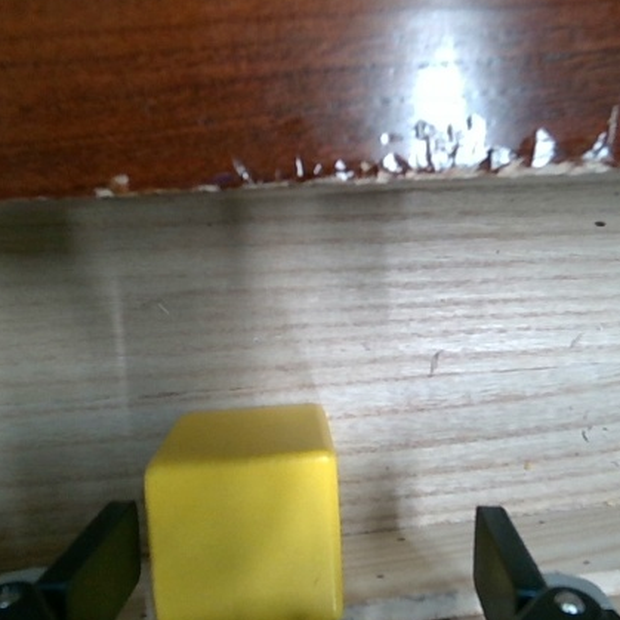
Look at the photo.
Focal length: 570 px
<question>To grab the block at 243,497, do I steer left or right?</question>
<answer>left</answer>
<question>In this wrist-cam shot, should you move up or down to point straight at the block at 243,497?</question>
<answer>up</answer>
